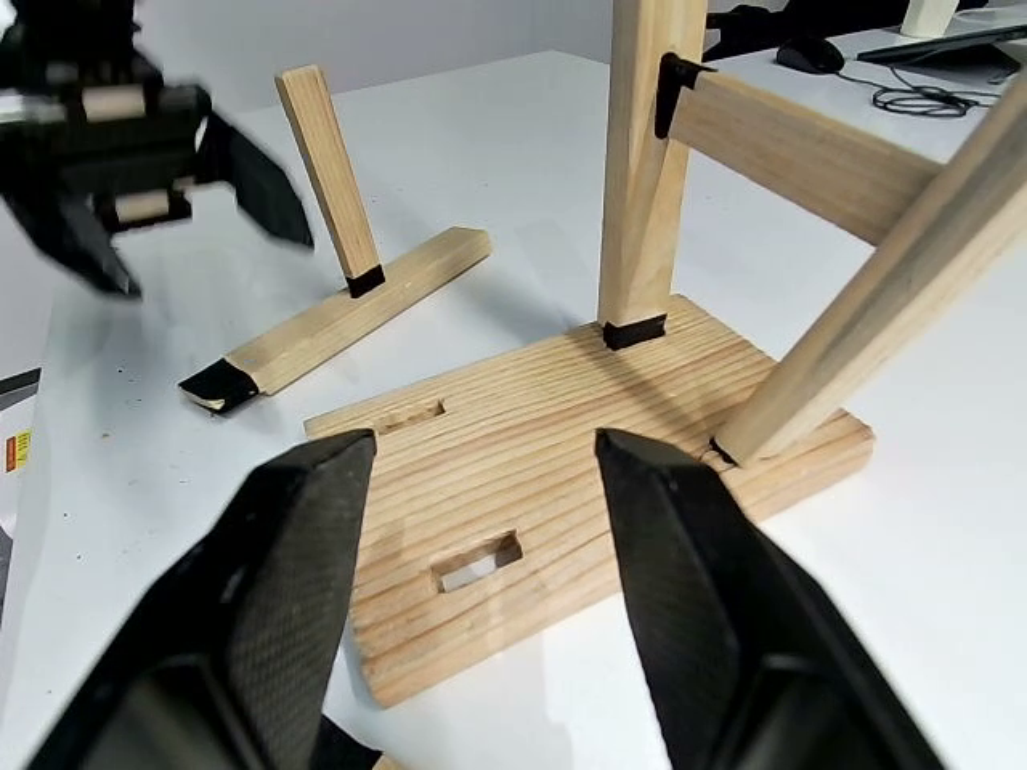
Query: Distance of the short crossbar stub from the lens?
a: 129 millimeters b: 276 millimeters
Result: b: 276 millimeters
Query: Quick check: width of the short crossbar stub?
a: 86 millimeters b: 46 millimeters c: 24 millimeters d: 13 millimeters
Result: c: 24 millimeters
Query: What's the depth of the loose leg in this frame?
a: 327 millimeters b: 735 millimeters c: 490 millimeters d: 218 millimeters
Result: a: 327 millimeters
